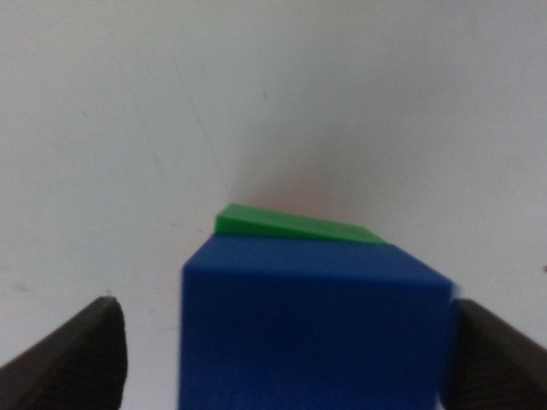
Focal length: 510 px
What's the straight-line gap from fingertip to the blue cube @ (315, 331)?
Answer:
roughly 1.4 cm
